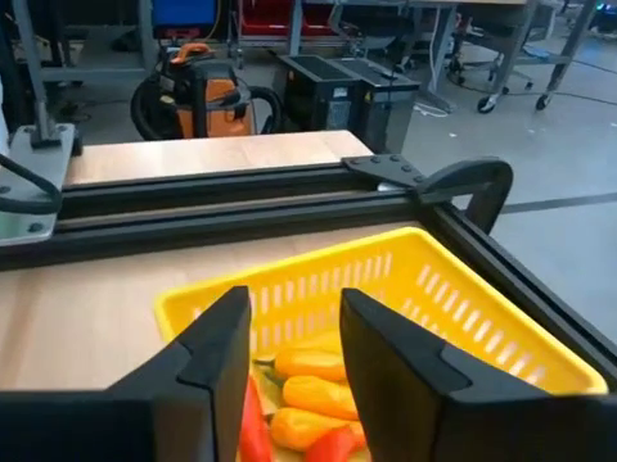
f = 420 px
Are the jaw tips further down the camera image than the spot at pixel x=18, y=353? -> No
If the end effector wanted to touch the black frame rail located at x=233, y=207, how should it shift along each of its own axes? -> Left: 31 mm, down: 37 mm and forward: 207 mm
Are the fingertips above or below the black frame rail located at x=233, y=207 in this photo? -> Below
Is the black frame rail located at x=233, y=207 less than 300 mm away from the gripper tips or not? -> Yes
